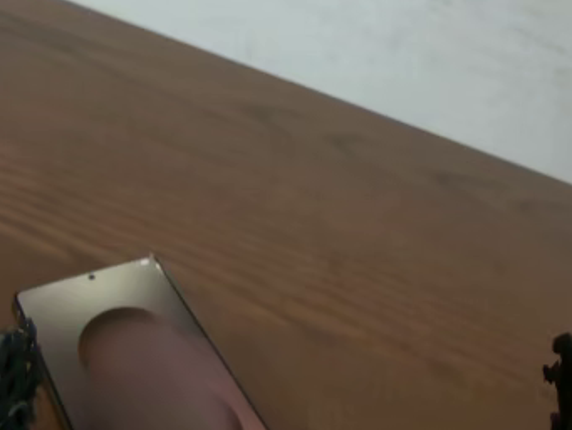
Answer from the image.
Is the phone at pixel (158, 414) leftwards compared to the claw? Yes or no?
Yes.
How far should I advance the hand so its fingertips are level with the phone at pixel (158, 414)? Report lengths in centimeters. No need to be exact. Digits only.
10
